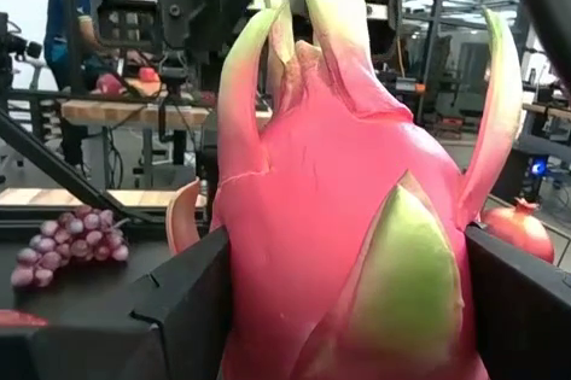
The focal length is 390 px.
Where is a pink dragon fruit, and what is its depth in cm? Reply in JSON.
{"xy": [349, 203], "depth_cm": 9.2}
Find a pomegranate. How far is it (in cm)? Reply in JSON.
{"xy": [513, 223], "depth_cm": 35.7}
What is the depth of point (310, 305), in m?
0.086
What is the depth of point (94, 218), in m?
0.459
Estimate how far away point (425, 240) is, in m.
0.083
